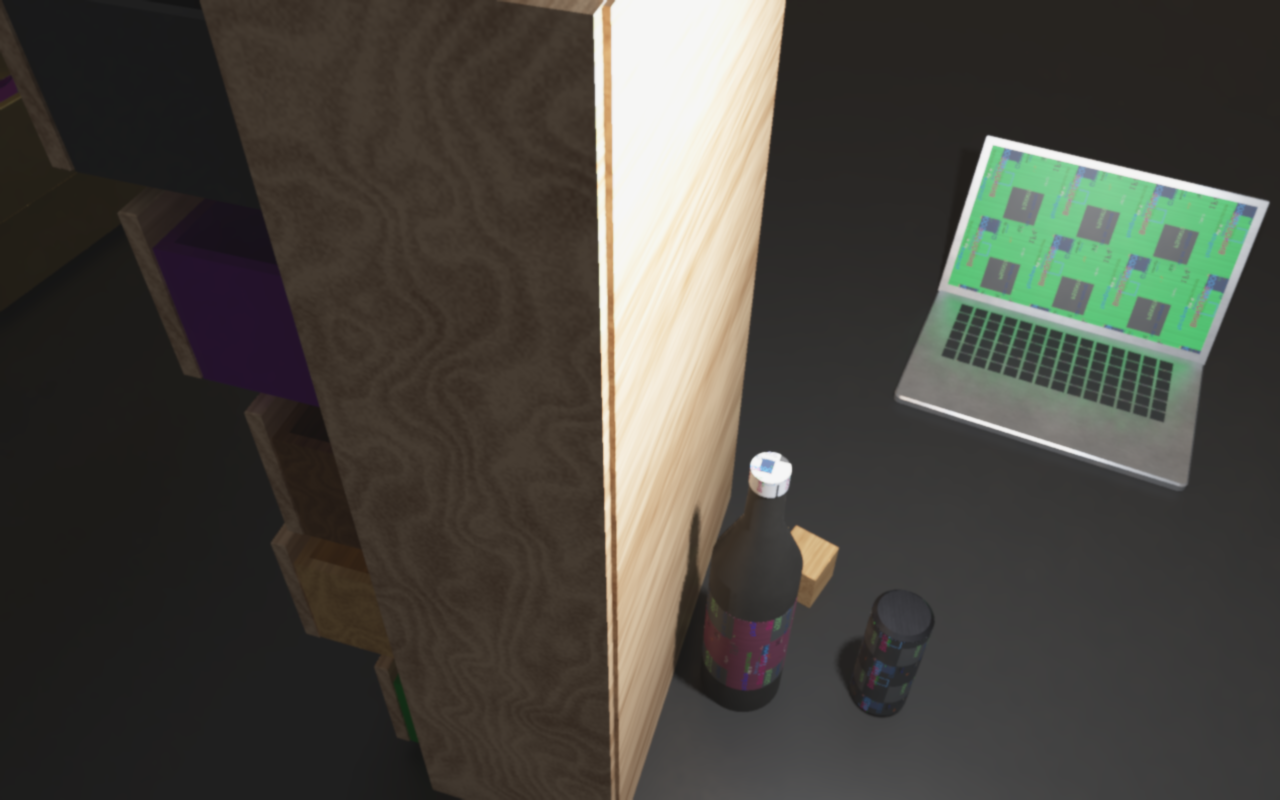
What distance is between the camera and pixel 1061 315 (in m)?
1.346

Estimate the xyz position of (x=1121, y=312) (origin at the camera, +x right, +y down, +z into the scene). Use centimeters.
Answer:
(60.6, -11.0, 132.0)

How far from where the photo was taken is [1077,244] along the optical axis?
4.343 feet

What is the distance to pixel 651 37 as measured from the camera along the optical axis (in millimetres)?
435

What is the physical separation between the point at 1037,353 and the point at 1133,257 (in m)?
0.167

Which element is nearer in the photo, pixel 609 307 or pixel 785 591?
pixel 609 307

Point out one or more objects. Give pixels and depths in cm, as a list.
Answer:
- can (891, 651): 89.3 cm
- laptop (1082, 308): 133.5 cm

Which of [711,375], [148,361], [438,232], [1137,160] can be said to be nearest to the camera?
[438,232]

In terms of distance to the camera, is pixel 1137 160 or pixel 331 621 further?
pixel 1137 160

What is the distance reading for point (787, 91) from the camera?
70.29 inches

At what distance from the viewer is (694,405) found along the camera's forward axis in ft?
2.508

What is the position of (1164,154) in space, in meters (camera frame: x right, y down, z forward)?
(0.828, -0.388, 1.657)

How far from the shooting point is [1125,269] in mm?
1309

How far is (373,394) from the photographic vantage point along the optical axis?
557 millimetres

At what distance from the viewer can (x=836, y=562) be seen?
3.591ft

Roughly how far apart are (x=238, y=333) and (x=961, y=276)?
1.024 meters

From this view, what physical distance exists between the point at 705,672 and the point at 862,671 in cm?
14.2

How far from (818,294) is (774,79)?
0.634 metres
